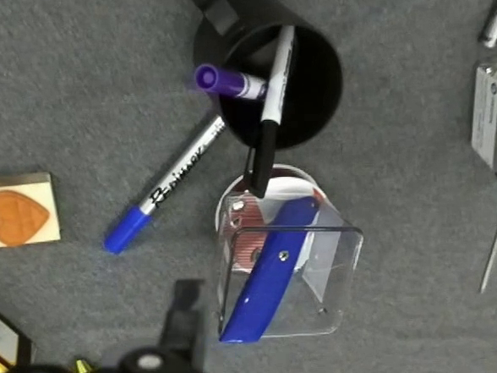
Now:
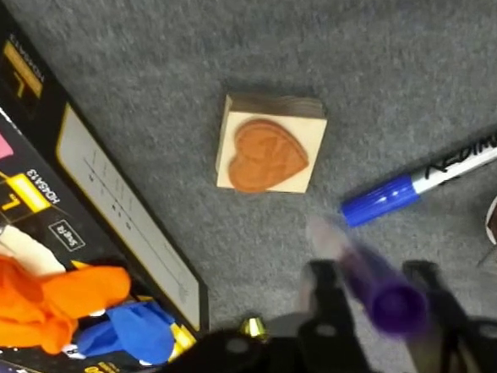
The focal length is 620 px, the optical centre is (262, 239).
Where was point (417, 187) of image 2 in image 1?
[140, 213]
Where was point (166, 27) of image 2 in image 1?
out of view
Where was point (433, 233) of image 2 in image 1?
[186, 257]
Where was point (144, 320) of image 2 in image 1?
out of view
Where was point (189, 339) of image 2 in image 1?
[1, 370]
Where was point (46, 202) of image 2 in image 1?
out of view
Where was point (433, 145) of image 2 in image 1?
[145, 188]
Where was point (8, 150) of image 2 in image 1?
out of view
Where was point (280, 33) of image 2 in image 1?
out of view
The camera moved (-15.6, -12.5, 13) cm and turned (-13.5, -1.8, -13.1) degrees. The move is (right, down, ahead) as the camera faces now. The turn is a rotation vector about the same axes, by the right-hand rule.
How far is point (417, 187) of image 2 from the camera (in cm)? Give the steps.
Same point in image 1: (140, 213)
Lens distortion: small
Corrected for the turn = (140, 213) rotated by (13.5, 1.8, 13.1) degrees = (182, 38)
Disparity in x = 182 - 417 = -235 px
Pixels from centre = 182 - 262 = -80 px
Depth = (focal length × move right - pixels from centre × move ahead) / disparity = (620 × (-15.6) - (-80) × 13) / (-235) = (-9672 - (-1040)) / (-235) = -8632 / (-235) = 36.7 cm
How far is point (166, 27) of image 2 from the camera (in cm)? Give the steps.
Same point in image 1: out of view, so can't triangulate
Depth ≈ 29.6 cm
